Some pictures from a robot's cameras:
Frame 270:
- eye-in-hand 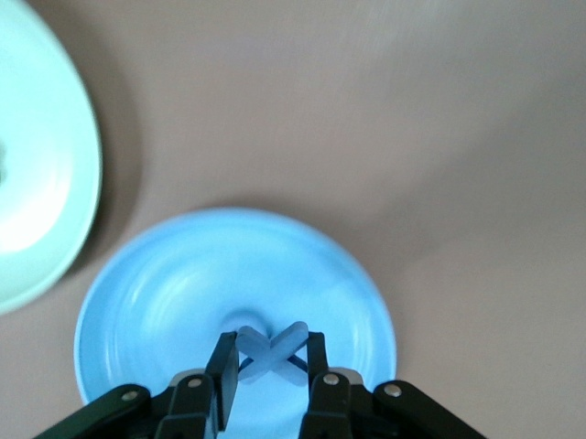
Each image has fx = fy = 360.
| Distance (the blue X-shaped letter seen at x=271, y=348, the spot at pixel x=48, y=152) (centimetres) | 19.0 |
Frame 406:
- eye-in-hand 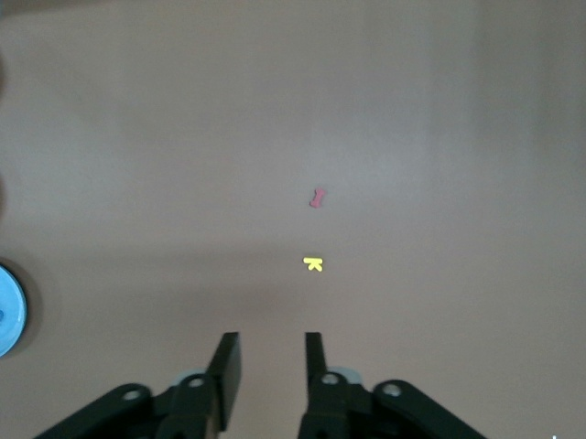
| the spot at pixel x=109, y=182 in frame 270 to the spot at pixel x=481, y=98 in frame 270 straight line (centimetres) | 25.0 |
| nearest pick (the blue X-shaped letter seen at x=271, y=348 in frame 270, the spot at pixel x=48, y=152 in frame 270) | blue X-shaped letter seen at x=271, y=348 in frame 270 |
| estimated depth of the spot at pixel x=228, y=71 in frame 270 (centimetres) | 22.3 |
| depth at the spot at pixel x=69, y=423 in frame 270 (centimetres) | 9.6 |
